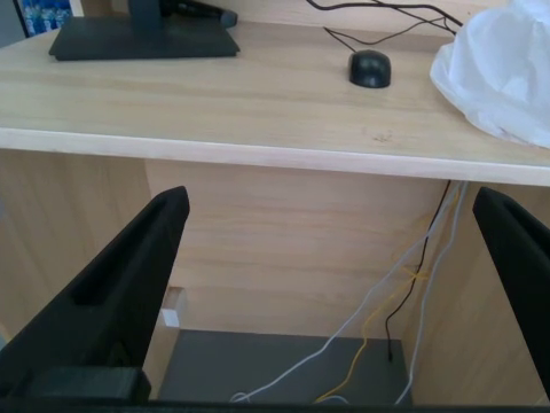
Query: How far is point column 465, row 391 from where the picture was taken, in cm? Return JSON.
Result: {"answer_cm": 77.2}
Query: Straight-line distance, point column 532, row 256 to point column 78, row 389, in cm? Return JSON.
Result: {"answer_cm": 10.7}
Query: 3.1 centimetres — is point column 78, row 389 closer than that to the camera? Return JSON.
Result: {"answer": false}
